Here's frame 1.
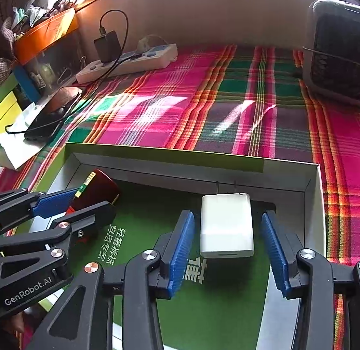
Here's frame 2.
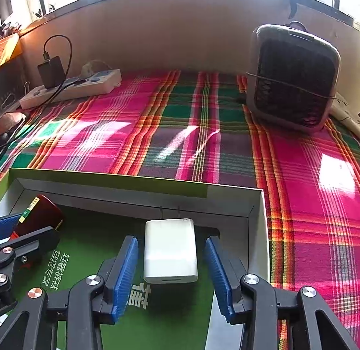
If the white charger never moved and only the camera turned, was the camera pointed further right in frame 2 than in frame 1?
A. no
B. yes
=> B
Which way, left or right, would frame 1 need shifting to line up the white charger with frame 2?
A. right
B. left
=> B
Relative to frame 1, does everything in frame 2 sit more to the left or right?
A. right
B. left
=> B
